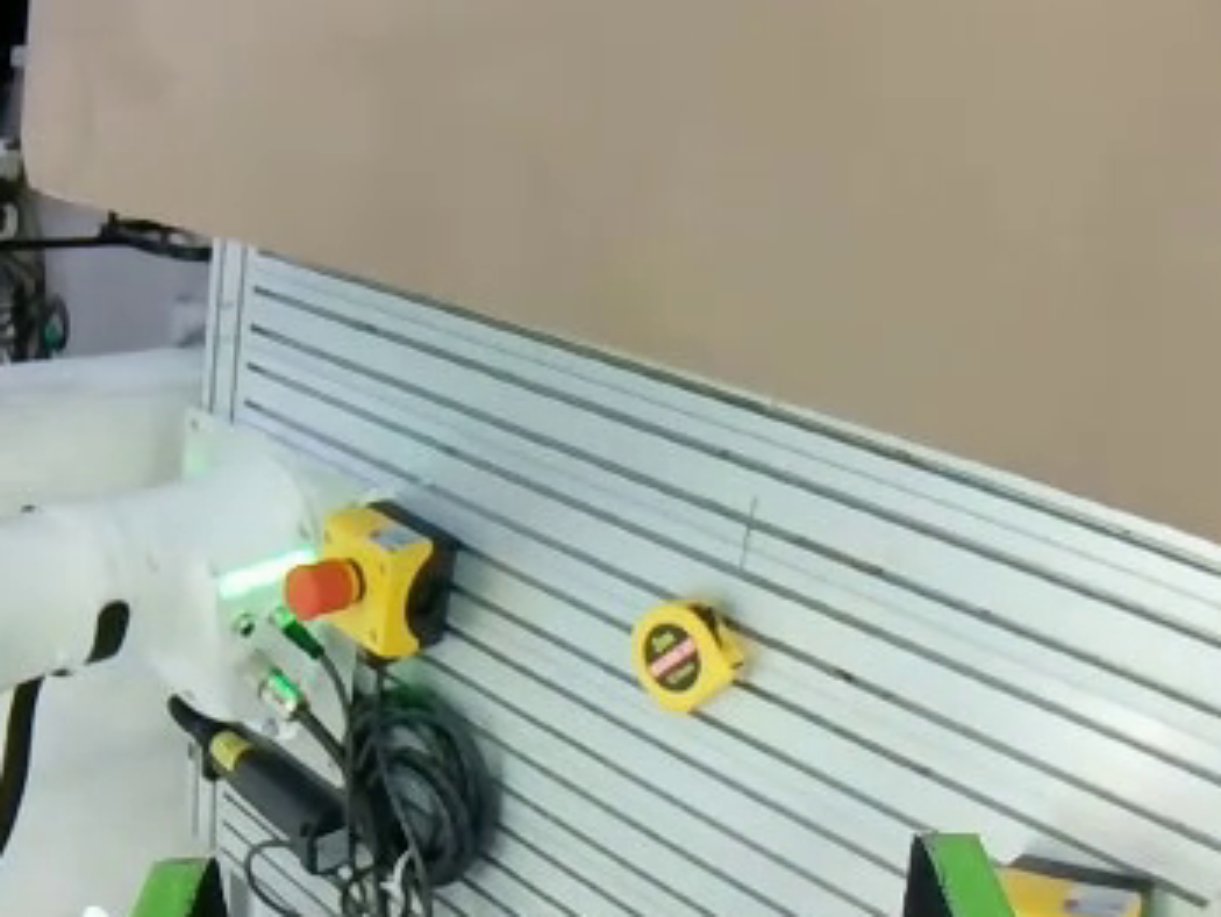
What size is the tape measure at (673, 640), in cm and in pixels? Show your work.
Physical span: about 5.8 cm
Edges: (652, 609), (712, 695)
Apparent span = sqrt((712 - 652)^2 + (695 - 609)^2) = 105 px
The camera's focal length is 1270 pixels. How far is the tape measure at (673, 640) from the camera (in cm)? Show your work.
Distance from the camera = focal length * physical span / apparent span = 1270 * 5.8 / 105 = 70.2 cm
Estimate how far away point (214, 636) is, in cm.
86.8
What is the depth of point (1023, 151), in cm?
39.6
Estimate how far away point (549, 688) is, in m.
0.796
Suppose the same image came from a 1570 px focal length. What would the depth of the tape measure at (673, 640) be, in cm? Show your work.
Distance from the camera = focal length * physical span / apparent span = 1570 * 5.8 / 105 = 86.7 cm
